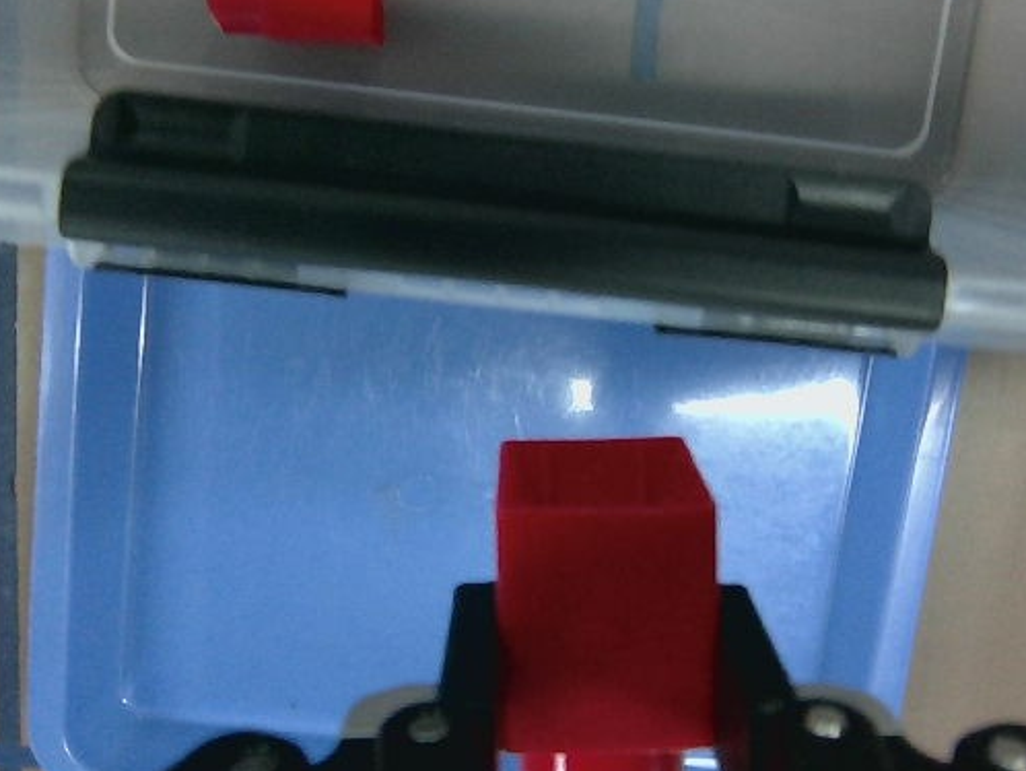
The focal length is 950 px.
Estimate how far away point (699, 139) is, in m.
0.352
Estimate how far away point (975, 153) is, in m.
0.356
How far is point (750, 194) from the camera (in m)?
0.199
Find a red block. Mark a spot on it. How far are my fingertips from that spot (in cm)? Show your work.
Where the fingertips would meet: pixel (610, 632), depth ≈ 16.0 cm
Red block: pixel (606, 594), depth ≈ 14.1 cm
Ahead = object depth - fingertip depth = 14.1 - 16.0 = -1.9 cm
Right of the fingertips ≈ -0.2 cm
Down from the fingertips ≈ -1.2 cm
Straight-line distance = √(ahead² + right² + down²) = √((-1.9)² + (-0.2)² + (-1.2)²) = 2.3 cm
